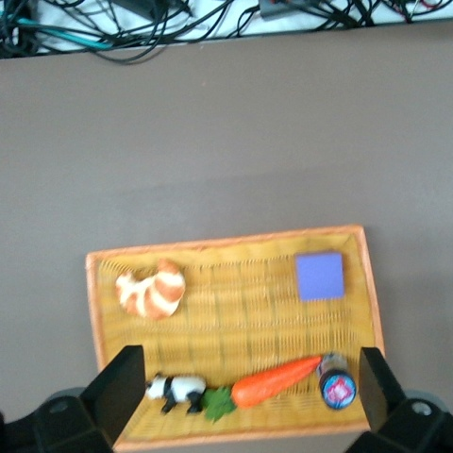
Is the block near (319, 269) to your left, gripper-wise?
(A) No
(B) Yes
A

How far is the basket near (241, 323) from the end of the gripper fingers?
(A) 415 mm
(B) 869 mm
A

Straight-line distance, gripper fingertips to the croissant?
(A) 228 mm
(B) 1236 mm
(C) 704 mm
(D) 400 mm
D

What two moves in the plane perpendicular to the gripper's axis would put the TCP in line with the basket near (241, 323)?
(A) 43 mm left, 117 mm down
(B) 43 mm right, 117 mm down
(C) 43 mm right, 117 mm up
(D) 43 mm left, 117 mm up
A

